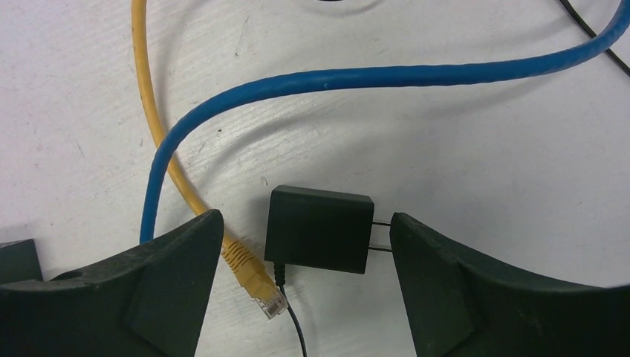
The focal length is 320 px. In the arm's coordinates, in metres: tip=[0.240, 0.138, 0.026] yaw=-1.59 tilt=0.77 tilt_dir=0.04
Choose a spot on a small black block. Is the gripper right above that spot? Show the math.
Small black block: at (320, 219)
Spot straight below the gripper: (306, 217)
Offset right in the picture: about 0.007 m
Offset up in the picture: about -0.002 m
Picture right, in the arm's axes = (cos(yaw), sin(yaw)) = (cos(-1.59), sin(-1.59)) = (-0.019, -1.000)
Picture up, in the arm's axes = (-sin(yaw), cos(yaw)) = (1.000, -0.019)
Move = offset right * picture right + offset up * picture up = 0.007 * (-0.019, -1.000) + (-0.002) * (1.000, -0.019) = (-0.002, -0.007) m
Target = tip + move = (0.240, 0.138) + (-0.002, -0.007) = (0.238, 0.131) m
Distance to move = sqrt((-0.002)^2 + (-0.007)^2) = 0.007 m
Lined up (within 0.02 m)? 0.007 < 0.02, so yes
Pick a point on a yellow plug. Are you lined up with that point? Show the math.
Yellow plug: at (246, 265)
Spot straight below the gripper: (306, 217)
Offset right in the picture: about -0.031 m
Offset up in the picture: about -0.029 m
Picture right, in the arm's axes = (cos(yaw), sin(yaw)) = (cos(-1.59), sin(-1.59)) = (-0.019, -1.000)
Picture up, in the arm's axes = (-sin(yaw), cos(yaw)) = (1.000, -0.019)
Move = offset right * picture right + offset up * picture up = -0.031 * (-0.019, -1.000) + (-0.029) * (1.000, -0.019) = (-0.028, 0.032) m
Target = tip + move = (0.240, 0.138) + (-0.028, 0.032) = (0.212, 0.170) m
Distance to move = sqrt((-0.028)^2 + 0.032^2) = 0.043 m
Lined up (within 0.02 m)? 0.043 >= 0.02, so no
